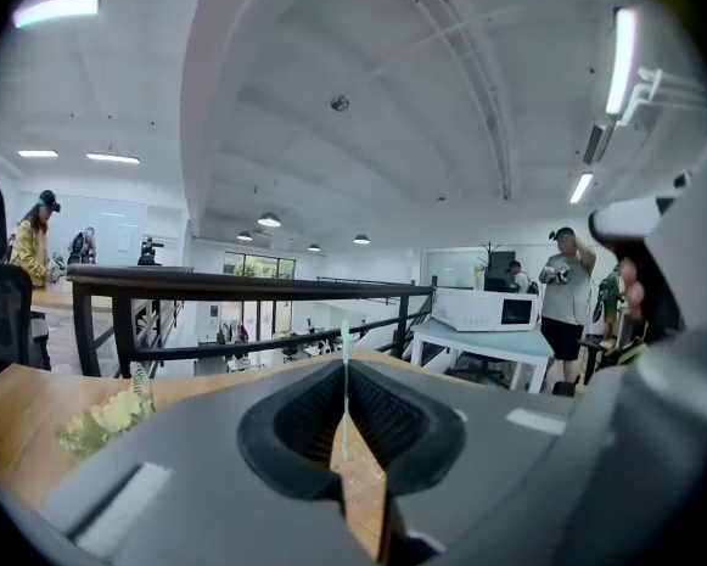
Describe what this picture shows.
A wide-angle view past a dark gripper shows a bright indoor workspace with a wooden table, a dark railing, a white microwave on a small table, and several people in the background.
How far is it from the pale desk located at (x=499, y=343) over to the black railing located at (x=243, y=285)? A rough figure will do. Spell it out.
One hundred twenty centimetres
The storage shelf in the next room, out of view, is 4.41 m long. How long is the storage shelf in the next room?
The storage shelf in the next room is 4.41 m long.
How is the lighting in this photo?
The room is brightly lit by ceiling lights, with daylight coming through the glass at the back.
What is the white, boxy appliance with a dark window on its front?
A microwave
